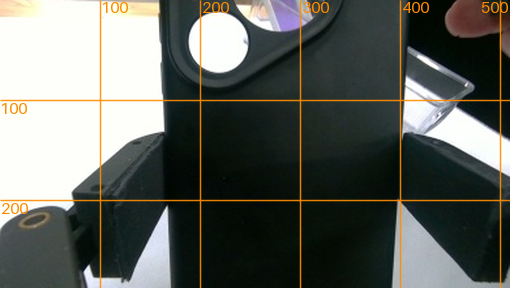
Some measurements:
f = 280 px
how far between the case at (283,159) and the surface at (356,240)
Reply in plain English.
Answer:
Approximately 3.3cm.
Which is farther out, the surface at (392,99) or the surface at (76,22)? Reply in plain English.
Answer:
It's the surface at (76,22).
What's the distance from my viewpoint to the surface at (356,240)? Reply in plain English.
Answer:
Around 8.5cm.
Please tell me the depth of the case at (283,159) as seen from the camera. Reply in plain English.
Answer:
Maybe 8.6cm.
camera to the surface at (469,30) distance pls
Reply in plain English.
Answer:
14.9cm or so.
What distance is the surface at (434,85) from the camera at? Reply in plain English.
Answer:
Roughly 30.8cm.
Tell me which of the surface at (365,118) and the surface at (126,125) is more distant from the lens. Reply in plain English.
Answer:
That would be the surface at (126,125).
